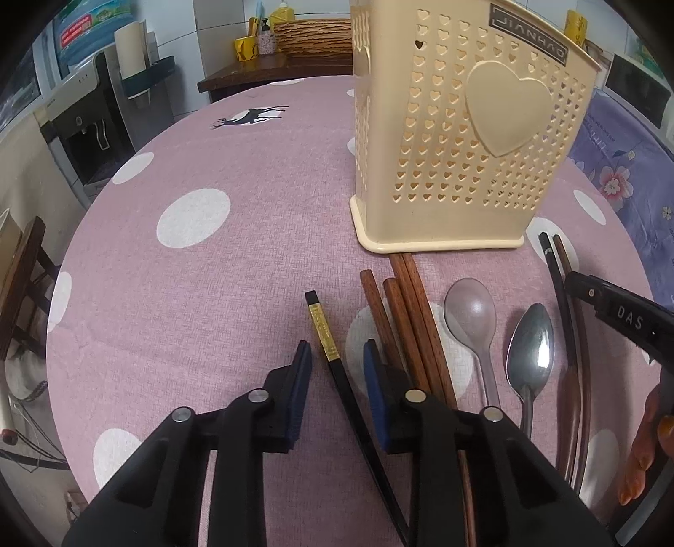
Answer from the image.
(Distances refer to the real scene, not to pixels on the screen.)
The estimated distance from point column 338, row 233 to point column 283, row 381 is 0.109 meters.
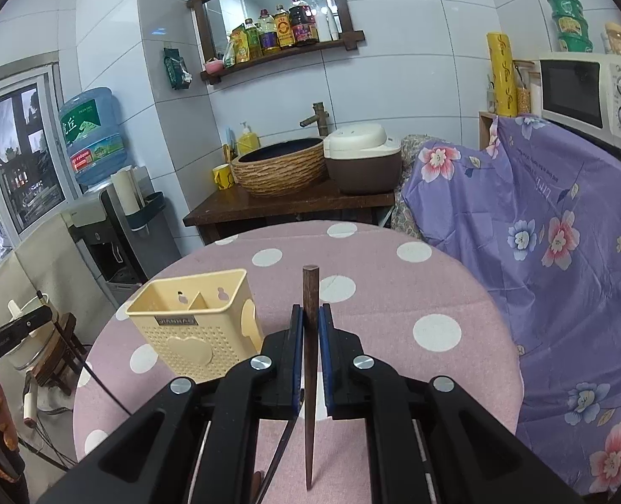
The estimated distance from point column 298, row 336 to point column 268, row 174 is 0.786 meters.
